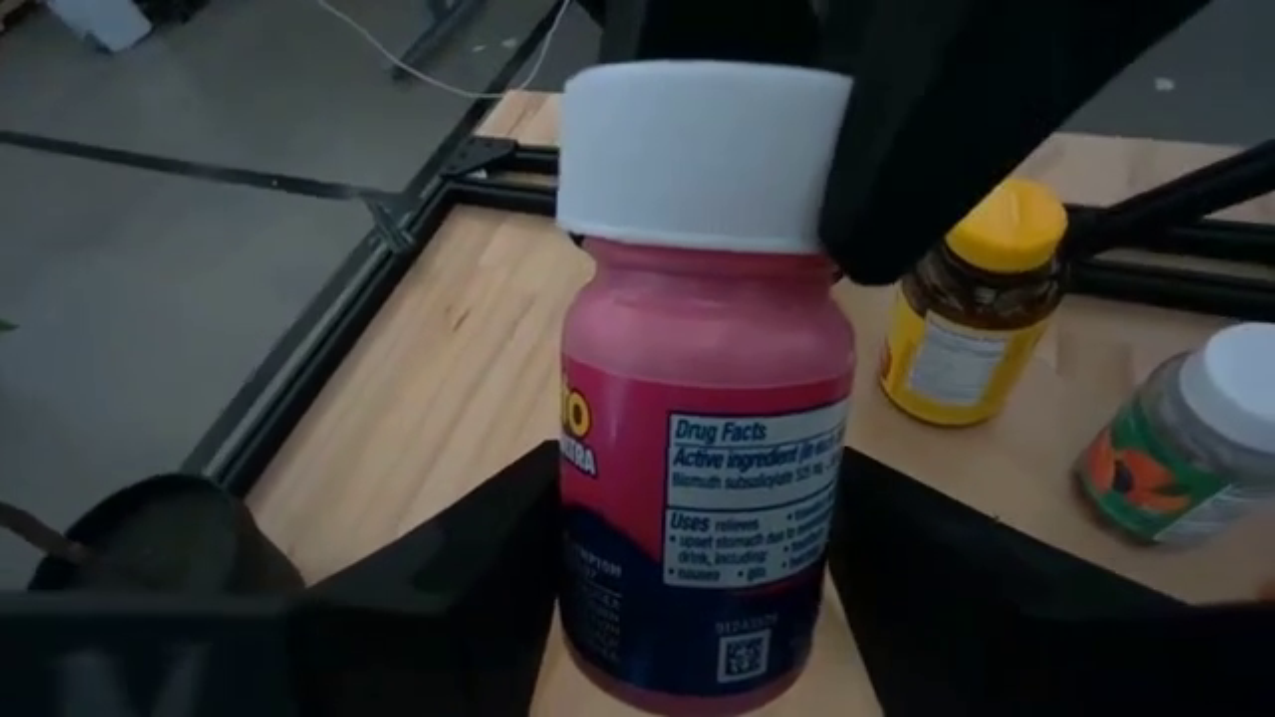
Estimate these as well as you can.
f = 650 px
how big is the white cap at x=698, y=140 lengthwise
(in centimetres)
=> about 3.1 cm
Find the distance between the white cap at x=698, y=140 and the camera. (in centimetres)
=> about 6.4 cm
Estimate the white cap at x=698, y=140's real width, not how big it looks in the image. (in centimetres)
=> about 1.8 cm
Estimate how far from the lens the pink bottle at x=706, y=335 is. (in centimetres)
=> about 7.0 cm
